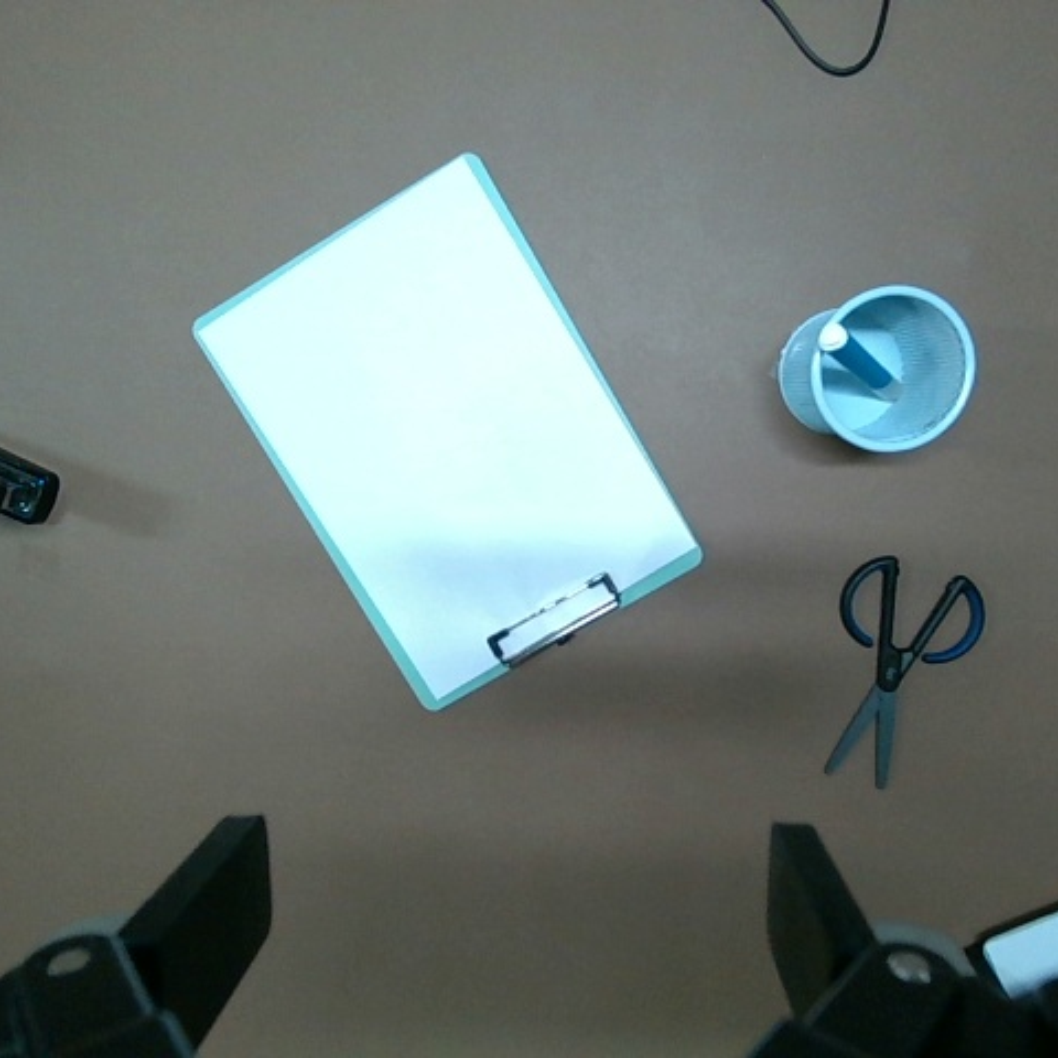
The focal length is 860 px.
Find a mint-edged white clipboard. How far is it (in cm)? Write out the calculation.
Location: (408, 369)
Opposite edges: (330, 237), (569, 635)
Size in pixels = √((569 − 330)² + (635 − 237)²) = 464 px
Real size ≈ 30.7 cm
Depth = focal length × real size ÷ size in pixels = 860 × 30.7 ÷ 464 = 56.9 cm
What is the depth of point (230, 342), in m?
0.57
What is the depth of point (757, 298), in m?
0.56
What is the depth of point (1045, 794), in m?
0.59
